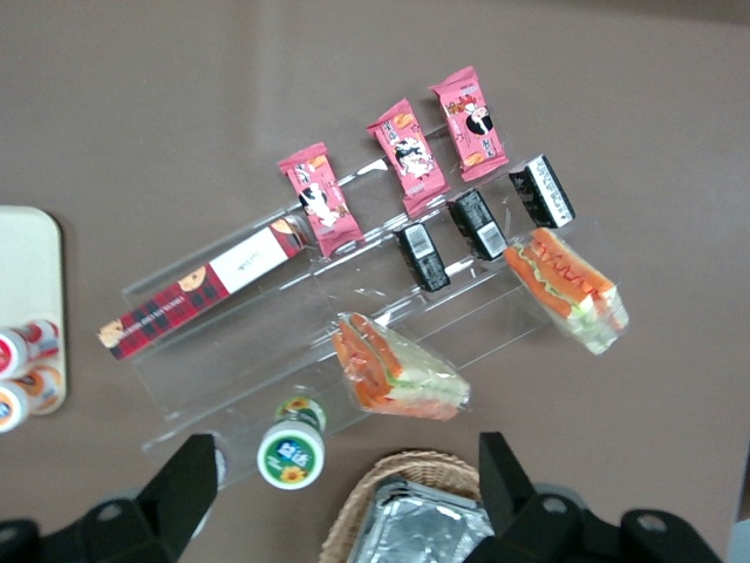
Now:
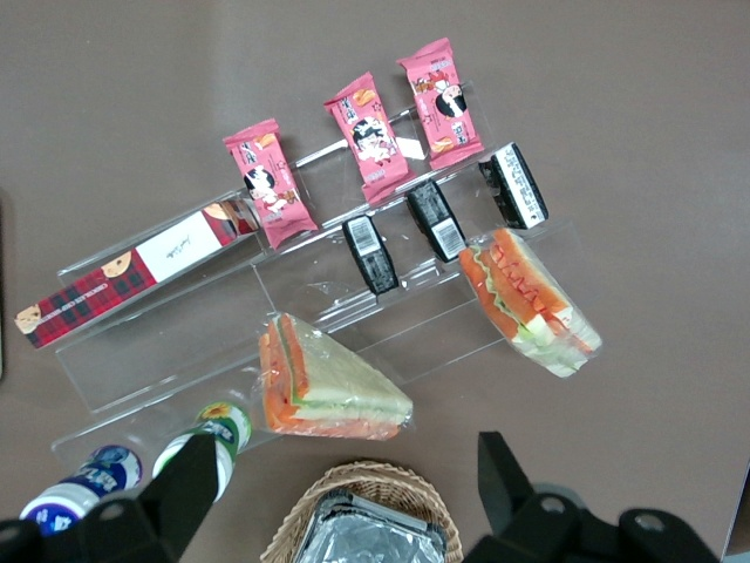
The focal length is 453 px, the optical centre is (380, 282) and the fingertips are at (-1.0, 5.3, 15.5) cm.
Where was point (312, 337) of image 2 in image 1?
[383, 330]
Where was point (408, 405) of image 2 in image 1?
[467, 387]
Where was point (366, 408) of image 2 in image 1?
[437, 390]
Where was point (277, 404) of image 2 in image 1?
[369, 387]
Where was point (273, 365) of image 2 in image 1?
[353, 356]
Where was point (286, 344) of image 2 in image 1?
[365, 337]
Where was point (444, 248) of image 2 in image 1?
[489, 248]
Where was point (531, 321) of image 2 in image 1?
[582, 301]
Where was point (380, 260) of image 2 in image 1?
[434, 262]
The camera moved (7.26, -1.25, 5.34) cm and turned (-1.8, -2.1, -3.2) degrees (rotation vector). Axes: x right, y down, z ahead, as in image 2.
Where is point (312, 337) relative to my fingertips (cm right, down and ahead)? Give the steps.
Same point in image 1: (383, 330)
Lens distortion: small
Corrected for the turn = (383, 330) rotated by (1.8, 2.1, 3.2) degrees = (397, 316)
Shift in x = 397 - 312 = 85 px
Pixels from centre = 397 - 380 = 17 px
Depth = (focal length * move right - pixels from centre * move ahead) / shift = (453 * 7.26 - 17 * 5.34) / 85 = (3288.78 - 90.78) / 85 = 3198 / 85 = 37.6 cm
Right of the camera = (x - centre x) * depth / focal length = (312 - 380) * 37.6 / 453 = -5.6 cm
Down from the camera = (y - centre y) * depth / focal length = (337 - 282) * 37.6 / 453 = 4.6 cm
Offset = (right, down, depth) - fingertips = (-5.6, 4.6, 37.6) - (-1.0, 5.3, 15.5) = (-4.6, -0.7, 22.1) cm
Is that point where the fingertips would close? no
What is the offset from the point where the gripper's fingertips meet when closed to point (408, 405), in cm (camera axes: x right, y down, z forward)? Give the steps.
Same point in image 1: (467, 387)
Lens distortion: small
Corrected for the turn = (467, 387) rotated by (1.8, 2.1, 3.2) degrees = (478, 378)
Shift in x = 478 - 408 = 70 px
Pixels from centre = 478 - 380 = 98 px
Depth = (focal length * move right - pixels from centre * move ahead) / shift = (453 * 7.26 - 98 * 5.34) / 70 = (3288.78 - 523.32) / 70 = 2765.46 / 70 = 39.5 cm
Right of the camera = (x - centre x) * depth / focal length = (408 - 380) * 39.5 / 453 = 2.4 cm
Down from the camera = (y - centre y) * depth / focal length = (405 - 282) * 39.5 / 453 = 10.7 cm
Offset = (right, down, depth) - fingertips = (2.4, 10.7, 39.5) - (-1.0, 5.3, 15.5) = (3.4, 5.4, 24.0) cm
Is that point where the fingertips would close? no
